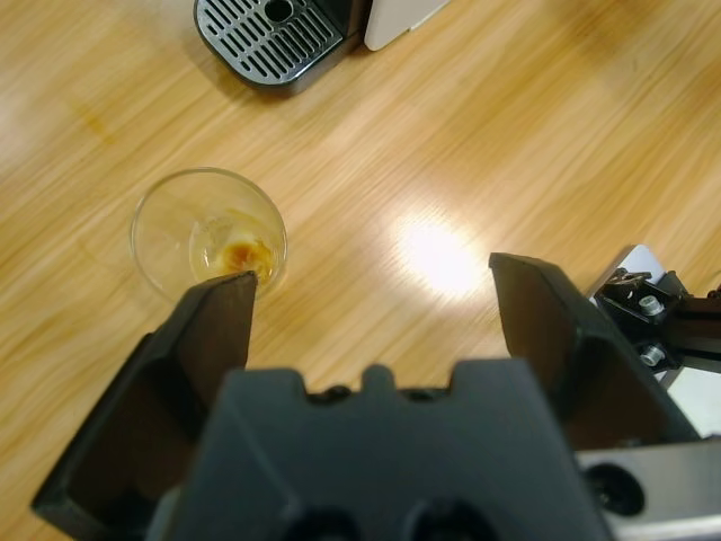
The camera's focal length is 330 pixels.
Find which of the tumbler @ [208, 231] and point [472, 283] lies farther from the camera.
point [472, 283]
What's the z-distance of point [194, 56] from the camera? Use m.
0.237 m
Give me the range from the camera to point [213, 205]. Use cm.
23.9 cm
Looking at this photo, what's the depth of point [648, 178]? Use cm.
31.5 cm
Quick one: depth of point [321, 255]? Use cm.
25.6 cm
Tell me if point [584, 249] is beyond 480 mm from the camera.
no
